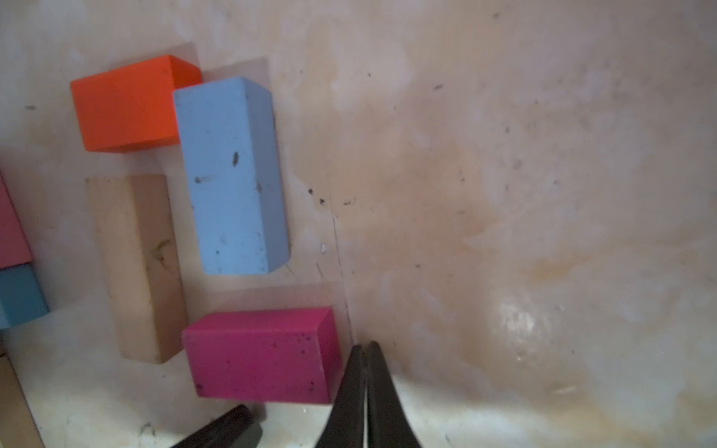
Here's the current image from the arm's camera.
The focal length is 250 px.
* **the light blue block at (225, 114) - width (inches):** 1.3
